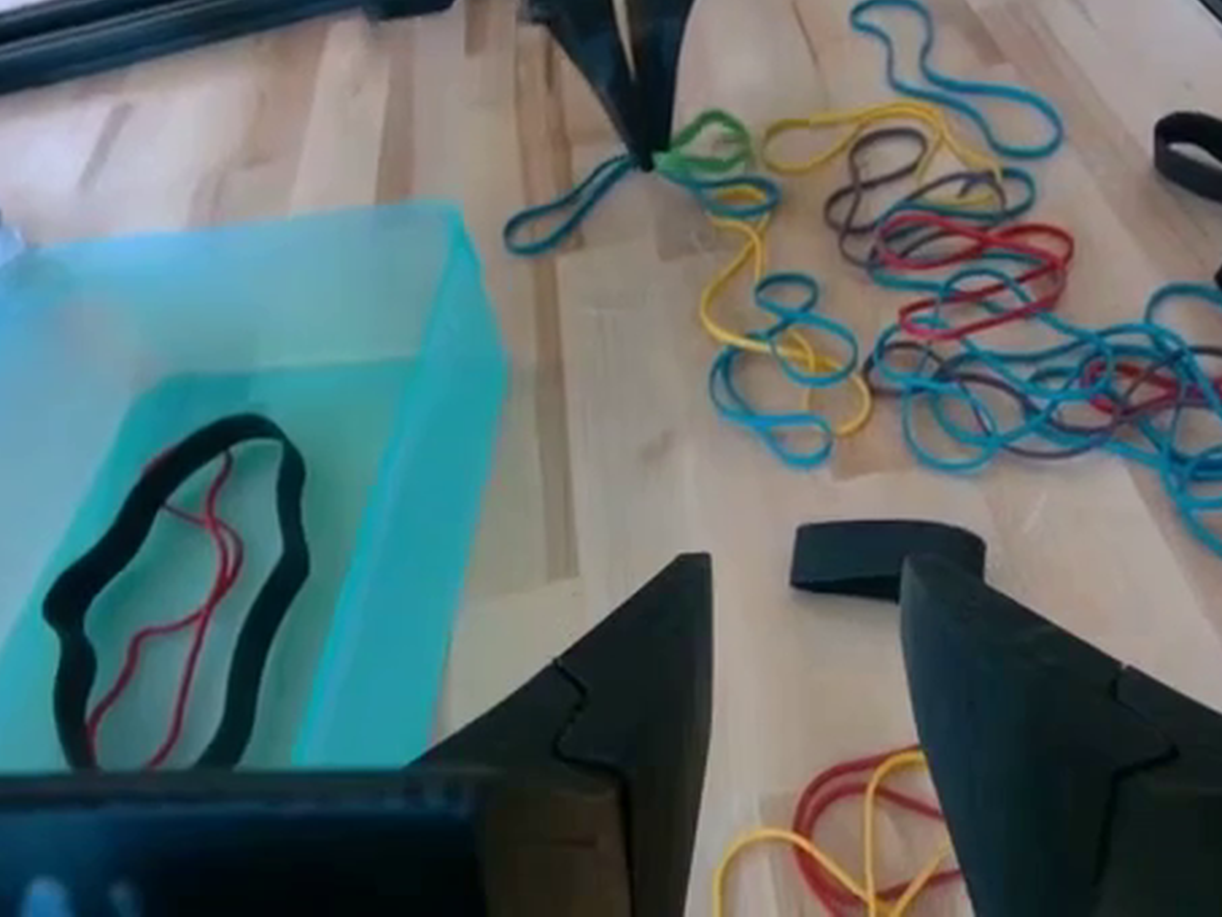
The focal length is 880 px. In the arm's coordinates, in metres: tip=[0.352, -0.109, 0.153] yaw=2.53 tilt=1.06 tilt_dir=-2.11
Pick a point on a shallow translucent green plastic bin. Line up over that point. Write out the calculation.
Shallow translucent green plastic bin: at (311, 322)
Where the gripper would land: (841, 885)
Error right in the picture ≈ -0.191 m
Error up in the picture ≈ 0.202 m
Picture right, in the arm's axes = (cos(yaw), sin(yaw)) = (cos(2.53), sin(2.53)) = (-0.819, 0.574)
Picture up, in the arm's axes = (-sin(yaw), cos(yaw)) = (-0.574, -0.819)
Move = error right × picture right + error up × picture up = -0.191 × (-0.819, 0.574) + 0.202 × (-0.574, -0.819) = (0.040, -0.275) m
Goal = tip + move = (0.352, -0.109) + (0.040, -0.275) = (0.392, -0.384) m
Length of the move = √(0.040² + (-0.275)²) = 0.278 m
Lined up before the move (within 0.02 m)? 0.278 ≥ 0.02, so no
